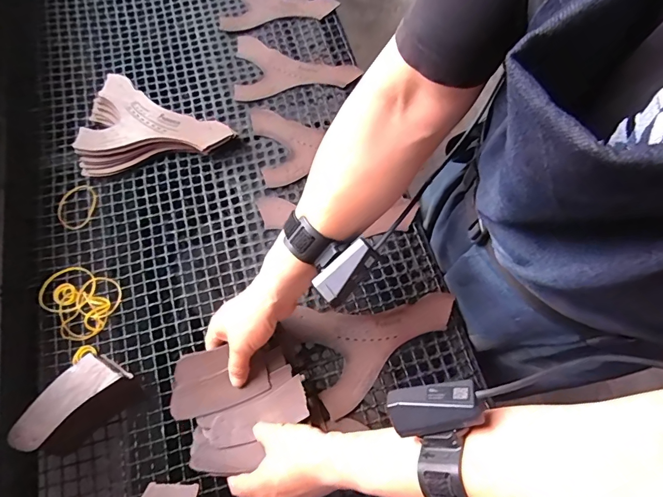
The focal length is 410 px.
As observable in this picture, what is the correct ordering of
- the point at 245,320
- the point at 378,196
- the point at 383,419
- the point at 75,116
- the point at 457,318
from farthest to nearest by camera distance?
1. the point at 75,116
2. the point at 457,318
3. the point at 383,419
4. the point at 245,320
5. the point at 378,196

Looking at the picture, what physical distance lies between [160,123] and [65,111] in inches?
7.29

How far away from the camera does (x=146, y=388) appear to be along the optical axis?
518mm

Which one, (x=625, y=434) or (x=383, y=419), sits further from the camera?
(x=383, y=419)

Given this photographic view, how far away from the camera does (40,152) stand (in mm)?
638

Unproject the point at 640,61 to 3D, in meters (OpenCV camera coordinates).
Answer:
(0.135, -0.082, 0.178)

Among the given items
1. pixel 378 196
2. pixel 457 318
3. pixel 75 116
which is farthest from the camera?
pixel 75 116

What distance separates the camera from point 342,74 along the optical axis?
0.728 meters

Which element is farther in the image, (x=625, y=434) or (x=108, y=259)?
(x=108, y=259)

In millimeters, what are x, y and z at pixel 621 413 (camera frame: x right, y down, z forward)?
(188, 107, 262)

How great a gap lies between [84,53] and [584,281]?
0.848 meters

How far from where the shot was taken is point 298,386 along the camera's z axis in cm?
47.9

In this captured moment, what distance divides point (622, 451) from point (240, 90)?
69.8cm

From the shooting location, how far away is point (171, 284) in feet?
1.874

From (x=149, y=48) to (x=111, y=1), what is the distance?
0.149m

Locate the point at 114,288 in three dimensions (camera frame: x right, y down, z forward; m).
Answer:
(-0.303, 0.055, 0.565)

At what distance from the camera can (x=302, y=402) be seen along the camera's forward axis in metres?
0.473

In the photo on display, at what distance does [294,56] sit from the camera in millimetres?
752

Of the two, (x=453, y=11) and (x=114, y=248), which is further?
(x=114, y=248)

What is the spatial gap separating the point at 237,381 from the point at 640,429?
0.373 meters

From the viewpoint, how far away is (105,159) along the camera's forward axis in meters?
0.613

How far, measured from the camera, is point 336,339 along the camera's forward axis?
54.1cm

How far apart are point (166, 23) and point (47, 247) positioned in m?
0.489
